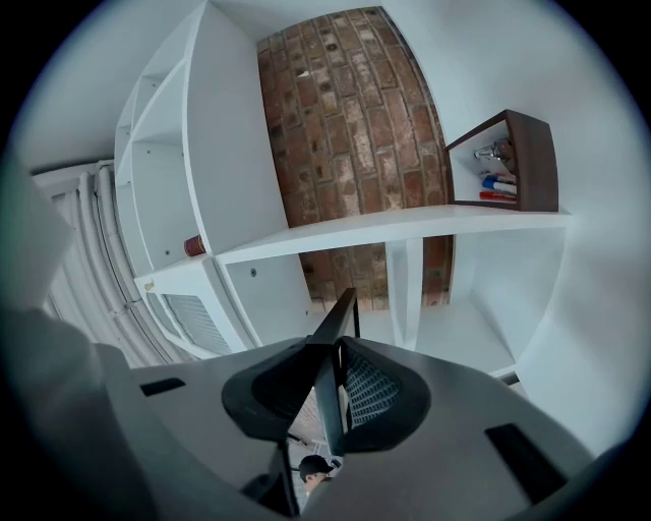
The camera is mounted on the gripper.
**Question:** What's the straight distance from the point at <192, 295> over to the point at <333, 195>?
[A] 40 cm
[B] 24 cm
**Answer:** [A]

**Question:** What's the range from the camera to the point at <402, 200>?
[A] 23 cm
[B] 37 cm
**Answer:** [B]

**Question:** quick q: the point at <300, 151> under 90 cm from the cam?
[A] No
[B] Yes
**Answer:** [B]

